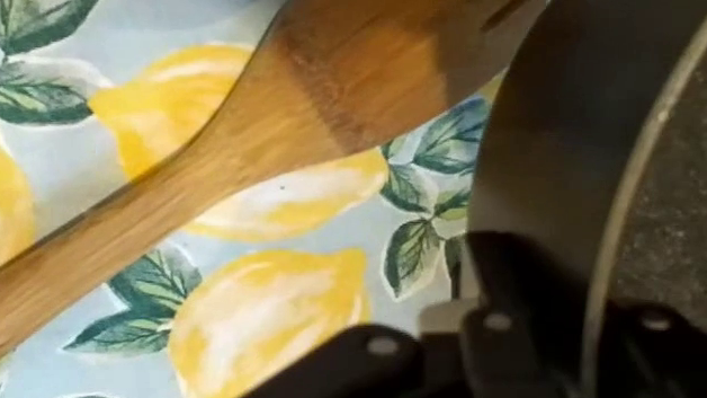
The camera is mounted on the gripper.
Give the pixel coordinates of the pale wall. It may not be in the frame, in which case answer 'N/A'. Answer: N/A
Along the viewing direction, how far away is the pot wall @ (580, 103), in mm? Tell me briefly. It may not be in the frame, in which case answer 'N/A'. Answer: From the lens, the pot wall @ (580, 103) is about 139 mm away.
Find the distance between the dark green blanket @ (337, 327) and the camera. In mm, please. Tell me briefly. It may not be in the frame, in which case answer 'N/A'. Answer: N/A
